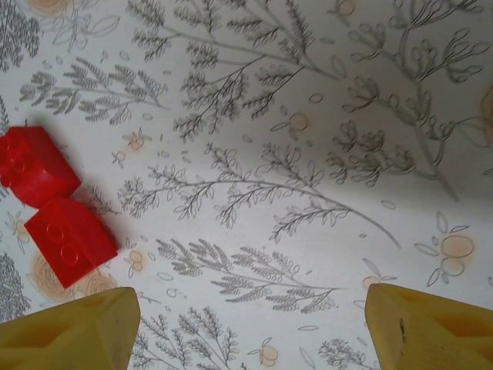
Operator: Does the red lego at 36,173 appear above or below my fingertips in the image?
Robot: above
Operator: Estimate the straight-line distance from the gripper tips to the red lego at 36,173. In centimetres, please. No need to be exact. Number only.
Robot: 16
